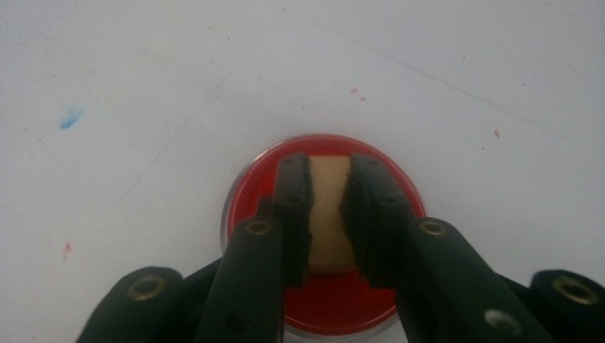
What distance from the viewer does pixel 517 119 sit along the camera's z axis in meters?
0.162

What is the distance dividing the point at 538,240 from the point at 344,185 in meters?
0.105

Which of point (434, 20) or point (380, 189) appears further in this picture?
point (434, 20)

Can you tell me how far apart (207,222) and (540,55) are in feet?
0.684

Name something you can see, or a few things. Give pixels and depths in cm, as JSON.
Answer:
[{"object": "tan wooden block", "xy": [328, 215], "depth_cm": 9.1}]

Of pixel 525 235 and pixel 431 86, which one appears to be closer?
pixel 525 235

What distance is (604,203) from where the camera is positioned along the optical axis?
0.480 feet

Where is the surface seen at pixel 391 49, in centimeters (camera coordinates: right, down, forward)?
(5.1, -6.9, 17.5)

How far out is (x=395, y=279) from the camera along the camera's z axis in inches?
3.03

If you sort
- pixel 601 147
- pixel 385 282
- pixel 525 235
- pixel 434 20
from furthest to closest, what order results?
pixel 434 20
pixel 601 147
pixel 525 235
pixel 385 282

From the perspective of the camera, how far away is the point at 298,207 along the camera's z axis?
0.248 feet

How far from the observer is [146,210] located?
12.8cm

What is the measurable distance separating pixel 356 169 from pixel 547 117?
13.9cm

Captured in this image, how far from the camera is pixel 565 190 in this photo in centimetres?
14.7

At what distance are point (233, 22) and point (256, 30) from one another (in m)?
0.014

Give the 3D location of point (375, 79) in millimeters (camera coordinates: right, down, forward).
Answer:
(40, -49, 165)

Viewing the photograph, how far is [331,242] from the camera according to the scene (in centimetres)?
8.9

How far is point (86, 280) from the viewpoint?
4.56 inches
